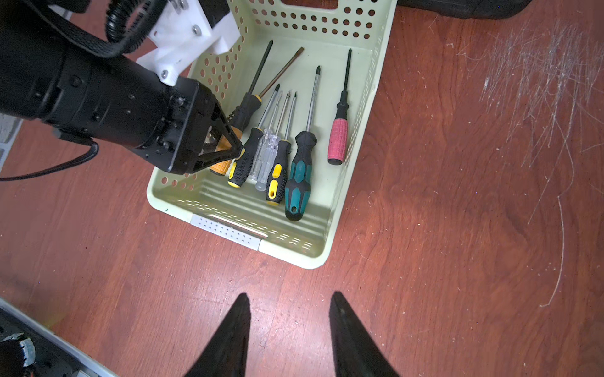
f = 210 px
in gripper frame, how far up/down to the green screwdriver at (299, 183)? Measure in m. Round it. 0.03 meters down
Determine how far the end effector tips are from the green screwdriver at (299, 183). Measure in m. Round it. 0.18 meters
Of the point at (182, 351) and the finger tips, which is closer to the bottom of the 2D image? the point at (182, 351)
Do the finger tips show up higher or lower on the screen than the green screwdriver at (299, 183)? lower
